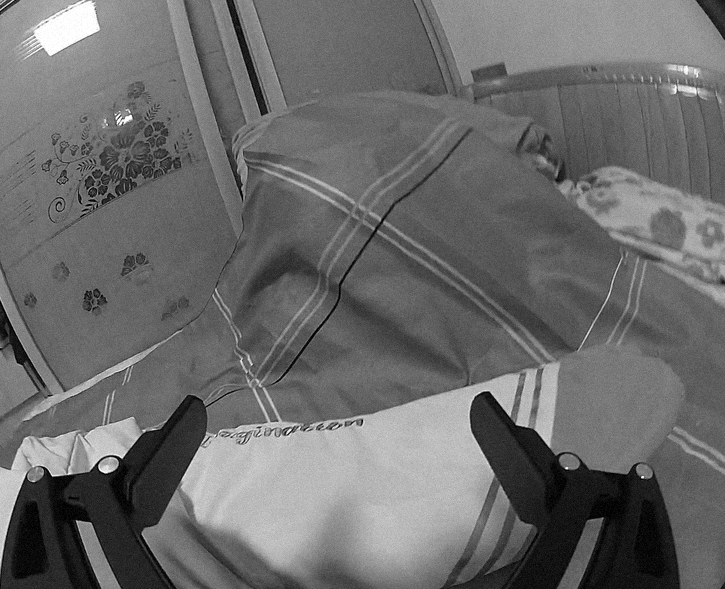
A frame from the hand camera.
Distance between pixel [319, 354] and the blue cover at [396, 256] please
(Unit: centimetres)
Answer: approximately 16.4 cm
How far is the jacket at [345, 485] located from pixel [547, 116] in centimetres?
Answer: approximately 118.2 cm
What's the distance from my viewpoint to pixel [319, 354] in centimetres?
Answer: approximately 40.6 cm
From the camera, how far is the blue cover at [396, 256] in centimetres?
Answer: approximately 35.4 cm
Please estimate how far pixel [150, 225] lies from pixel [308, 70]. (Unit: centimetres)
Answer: approximately 65.8 cm
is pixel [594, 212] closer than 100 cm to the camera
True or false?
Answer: true
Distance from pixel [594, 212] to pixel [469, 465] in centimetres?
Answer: approximately 68.5 cm
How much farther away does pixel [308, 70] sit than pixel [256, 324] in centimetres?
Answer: approximately 32.4 cm
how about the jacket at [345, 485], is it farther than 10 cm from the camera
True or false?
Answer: true
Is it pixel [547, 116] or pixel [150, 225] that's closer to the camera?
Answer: pixel [150, 225]
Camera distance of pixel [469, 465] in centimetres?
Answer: approximately 20.6 cm
